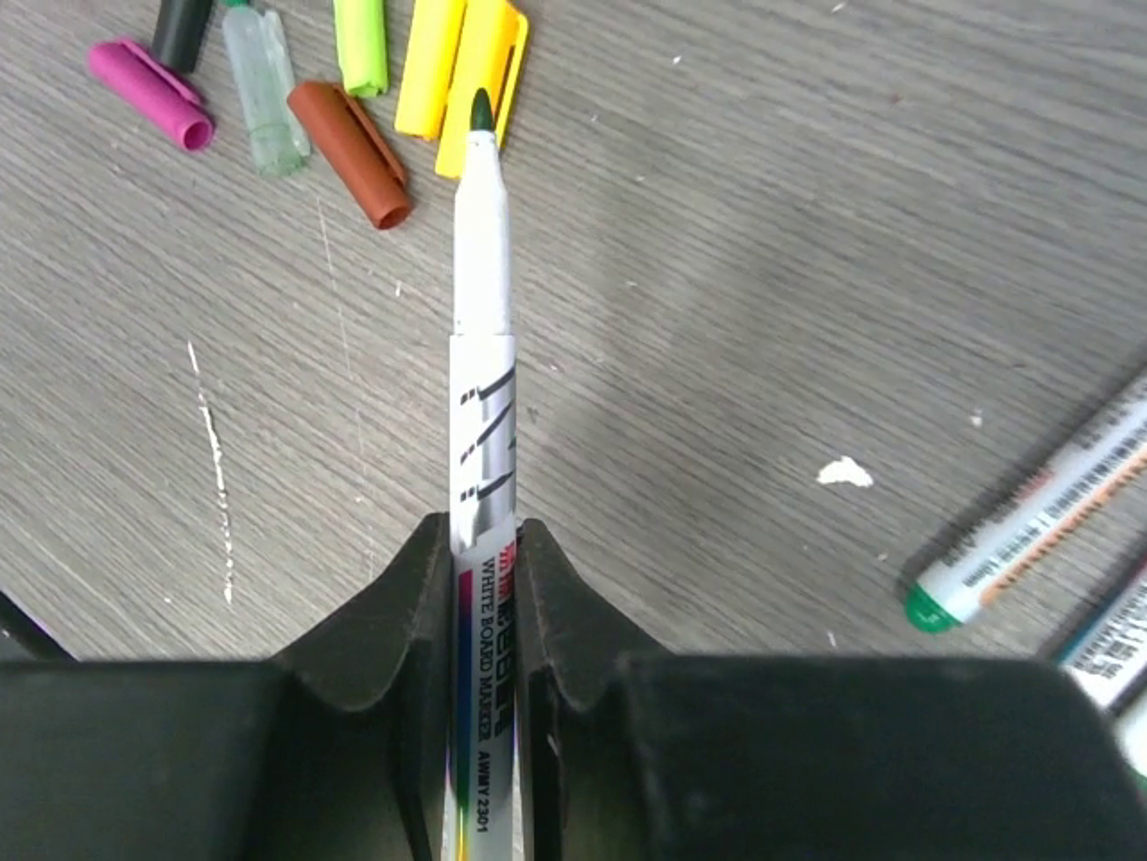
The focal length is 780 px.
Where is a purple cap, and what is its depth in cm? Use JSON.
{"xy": [122, 63], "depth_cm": 21.5}
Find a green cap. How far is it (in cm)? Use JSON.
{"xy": [931, 617], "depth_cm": 15.5}
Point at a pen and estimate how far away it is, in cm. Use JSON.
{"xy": [481, 350], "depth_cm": 11.2}
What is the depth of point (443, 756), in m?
0.112
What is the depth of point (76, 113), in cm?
23.8
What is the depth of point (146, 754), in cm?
3.2
